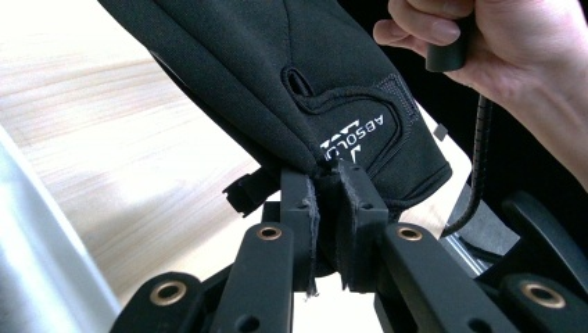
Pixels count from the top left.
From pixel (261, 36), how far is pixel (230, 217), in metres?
0.200 metres.

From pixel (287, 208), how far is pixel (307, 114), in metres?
0.037 metres.

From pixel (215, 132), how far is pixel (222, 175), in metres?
0.050 metres.

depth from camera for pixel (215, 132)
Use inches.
12.2 inches.

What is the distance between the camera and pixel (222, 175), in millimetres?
288 millimetres.

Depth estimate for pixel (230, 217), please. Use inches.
10.7 inches.

